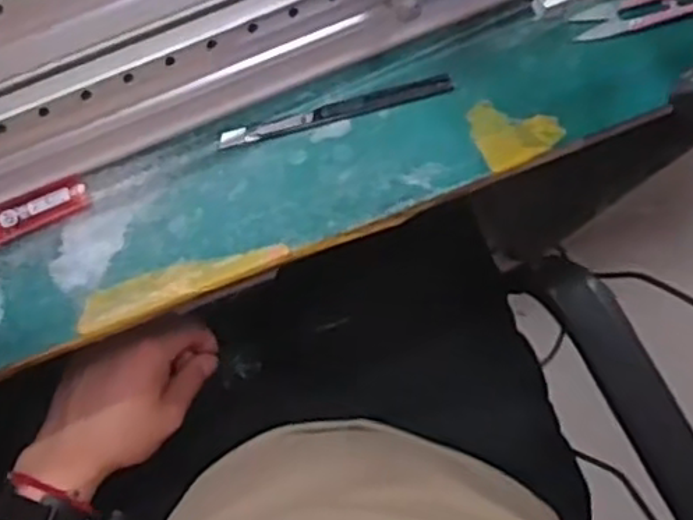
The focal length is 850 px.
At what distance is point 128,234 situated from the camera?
0.509m

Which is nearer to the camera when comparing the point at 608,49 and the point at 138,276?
the point at 138,276

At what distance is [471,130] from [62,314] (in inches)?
10.90

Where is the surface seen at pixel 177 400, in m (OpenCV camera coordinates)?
(-0.121, 0.100, 0.597)

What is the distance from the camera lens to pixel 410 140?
0.544 m

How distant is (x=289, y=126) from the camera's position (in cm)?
53.6

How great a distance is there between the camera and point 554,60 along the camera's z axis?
0.573 meters

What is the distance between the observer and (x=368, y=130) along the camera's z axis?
543 mm

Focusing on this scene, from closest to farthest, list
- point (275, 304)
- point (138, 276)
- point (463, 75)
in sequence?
point (138, 276) < point (463, 75) < point (275, 304)

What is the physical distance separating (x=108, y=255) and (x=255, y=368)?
0.912 ft

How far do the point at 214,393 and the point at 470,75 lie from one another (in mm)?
362

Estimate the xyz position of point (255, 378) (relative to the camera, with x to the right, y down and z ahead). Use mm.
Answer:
(-83, 105, 758)

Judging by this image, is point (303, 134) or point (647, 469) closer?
point (303, 134)

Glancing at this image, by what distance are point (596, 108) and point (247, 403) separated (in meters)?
0.380

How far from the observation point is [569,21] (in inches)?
22.85

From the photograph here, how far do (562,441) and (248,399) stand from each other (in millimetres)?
258

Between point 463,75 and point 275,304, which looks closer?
point 463,75

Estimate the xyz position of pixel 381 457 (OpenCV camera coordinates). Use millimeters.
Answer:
(18, 118, 519)

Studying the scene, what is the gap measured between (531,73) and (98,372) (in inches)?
13.73

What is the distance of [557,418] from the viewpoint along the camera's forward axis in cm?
69.5

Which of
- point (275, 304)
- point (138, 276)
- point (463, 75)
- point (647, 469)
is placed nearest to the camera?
point (138, 276)

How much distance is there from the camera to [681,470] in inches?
25.03

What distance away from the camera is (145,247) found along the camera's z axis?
1.673 feet
